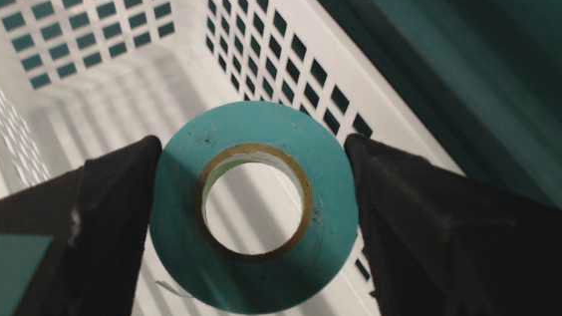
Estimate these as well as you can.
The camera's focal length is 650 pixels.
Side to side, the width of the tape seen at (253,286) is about 1.8 inches.
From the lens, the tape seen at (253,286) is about 5.4 inches away.
